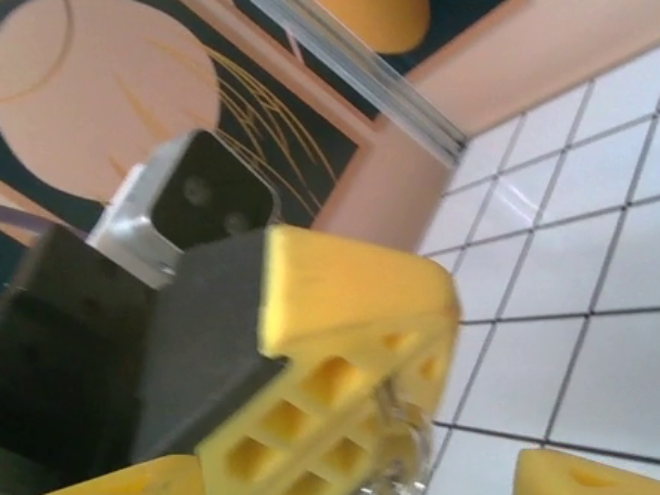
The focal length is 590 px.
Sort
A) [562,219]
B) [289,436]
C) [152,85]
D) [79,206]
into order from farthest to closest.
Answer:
[152,85], [79,206], [562,219], [289,436]

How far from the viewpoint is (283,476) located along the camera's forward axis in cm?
11.7

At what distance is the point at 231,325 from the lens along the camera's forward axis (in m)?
0.12

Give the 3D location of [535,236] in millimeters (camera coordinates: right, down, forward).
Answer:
(189, -10, 537)

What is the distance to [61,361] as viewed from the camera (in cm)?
13.1

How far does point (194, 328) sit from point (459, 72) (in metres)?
0.71

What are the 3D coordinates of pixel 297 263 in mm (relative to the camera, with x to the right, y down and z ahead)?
(-6, 3, 117)

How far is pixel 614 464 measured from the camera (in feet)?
1.09

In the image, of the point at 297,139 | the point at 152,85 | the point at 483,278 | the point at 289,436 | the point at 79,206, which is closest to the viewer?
the point at 289,436

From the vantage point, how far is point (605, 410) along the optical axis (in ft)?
1.18

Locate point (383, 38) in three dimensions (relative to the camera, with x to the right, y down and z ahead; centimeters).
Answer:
(7.1, -27.4, 77.8)

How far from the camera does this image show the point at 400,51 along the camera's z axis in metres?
0.79

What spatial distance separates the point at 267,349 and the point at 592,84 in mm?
619

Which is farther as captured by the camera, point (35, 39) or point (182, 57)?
point (182, 57)

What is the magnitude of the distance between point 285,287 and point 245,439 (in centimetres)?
3.1

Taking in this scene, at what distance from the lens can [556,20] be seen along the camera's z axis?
2.063ft

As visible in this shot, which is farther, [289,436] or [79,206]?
[79,206]

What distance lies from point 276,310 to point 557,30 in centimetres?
63.9

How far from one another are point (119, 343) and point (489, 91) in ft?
2.32

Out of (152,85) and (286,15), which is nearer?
(152,85)

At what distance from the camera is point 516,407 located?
42.5 centimetres

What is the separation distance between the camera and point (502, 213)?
0.61 m

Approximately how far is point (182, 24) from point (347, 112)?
23.9cm
